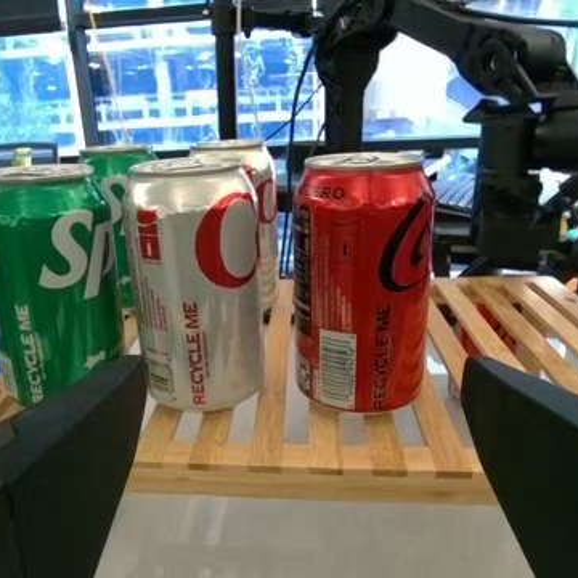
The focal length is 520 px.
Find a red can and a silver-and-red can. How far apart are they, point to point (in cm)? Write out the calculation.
Red can: at (363, 201), depth ≈ 21.7 cm
Silver-and-red can: at (188, 203), depth ≈ 22.7 cm
Offset in the image plane ≈ 7.4 cm
Depth offset = 22.7 - 21.7 = 1.0 cm
Straight-line distance = √(offset in the image plane² + depth offset²) = √(7.4² + 1.0²) = 7.5 cm
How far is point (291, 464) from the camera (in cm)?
23.2
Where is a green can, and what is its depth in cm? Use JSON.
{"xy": [42, 214], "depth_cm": 23.3}
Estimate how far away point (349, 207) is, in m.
0.22
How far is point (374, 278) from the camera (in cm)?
22.8
